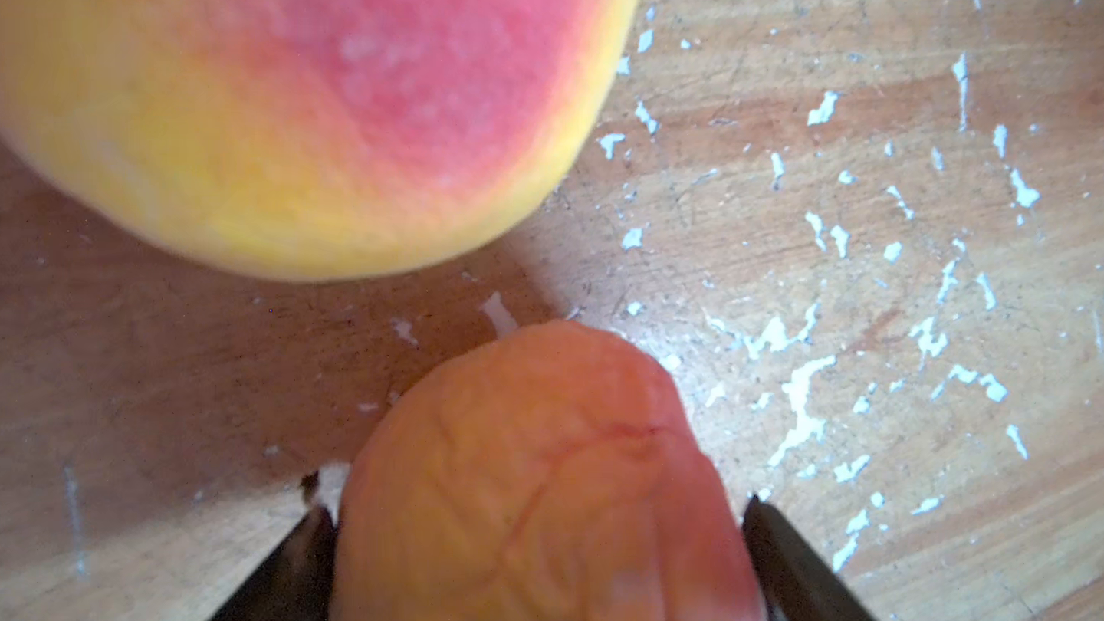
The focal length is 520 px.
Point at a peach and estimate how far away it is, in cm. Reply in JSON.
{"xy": [547, 574], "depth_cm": 6.3}
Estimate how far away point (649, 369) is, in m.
0.085
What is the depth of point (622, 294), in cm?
12.9
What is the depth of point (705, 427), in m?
0.143
